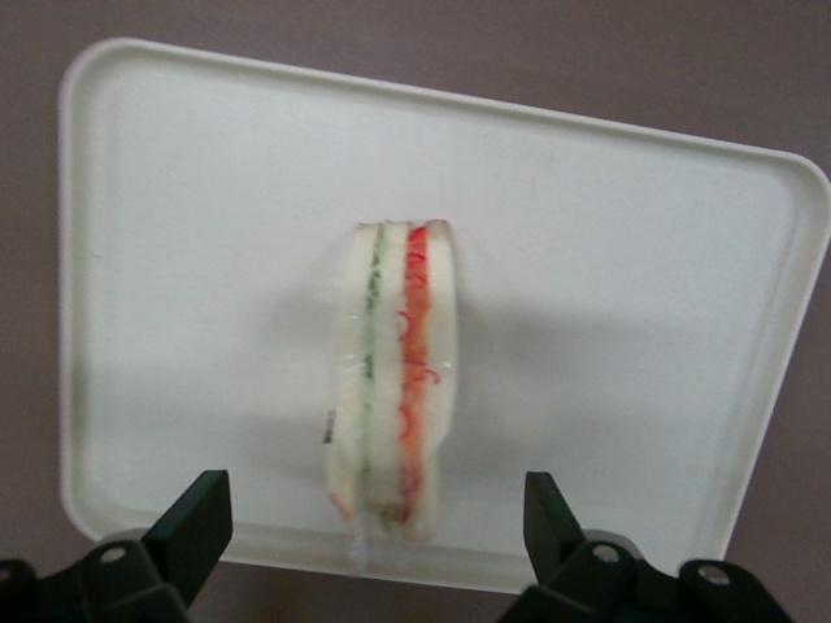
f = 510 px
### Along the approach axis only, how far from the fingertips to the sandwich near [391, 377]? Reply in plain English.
The axial distance from the jaws to the sandwich near [391, 377] is 5.1 cm.

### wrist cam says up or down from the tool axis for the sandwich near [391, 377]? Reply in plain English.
In the wrist camera frame, the gripper points at the sandwich near [391, 377] by going up.

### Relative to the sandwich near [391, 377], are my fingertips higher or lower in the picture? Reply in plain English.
In the picture, the fingertips appear lower than the sandwich near [391, 377].

